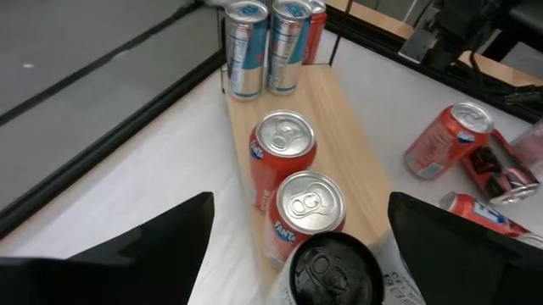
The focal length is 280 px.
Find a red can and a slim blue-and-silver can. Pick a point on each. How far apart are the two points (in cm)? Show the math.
Red can: at (459, 130), depth ~ 35.1 cm
Slim blue-and-silver can: at (246, 77), depth ~ 39.0 cm
Gap in the image plane ~ 28.9 cm
Depth gap = 39.0 - 35.1 = 3.9 cm
Distance = sqrt(gap in the image plane**2 + depth gap**2) = sqrt(28.9**2 + 3.9**2) = 29.2 cm
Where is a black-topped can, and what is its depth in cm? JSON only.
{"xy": [331, 274], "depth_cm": 15.3}
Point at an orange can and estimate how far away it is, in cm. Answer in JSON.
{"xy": [306, 213], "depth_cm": 20.8}
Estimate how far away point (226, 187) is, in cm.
39.3
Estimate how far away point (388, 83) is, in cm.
56.4
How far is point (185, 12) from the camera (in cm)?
217.8
